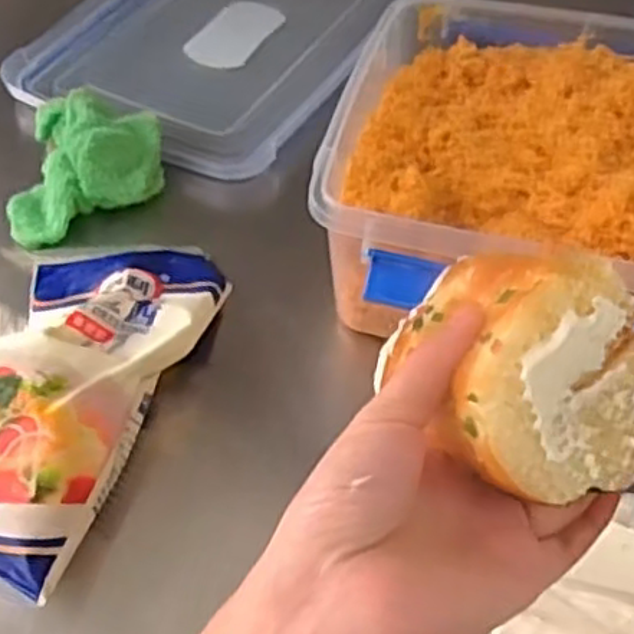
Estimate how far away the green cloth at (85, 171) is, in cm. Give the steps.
Endpoints: (57, 98), (57, 246)
True size ≈ 10.5 cm
Size in pixels = 246 - 98 = 148 px
Focal length ≈ 870 px
Distance = focal length * true size / size in pixels = 870 * 10.5 / 148 = 61.7 cm
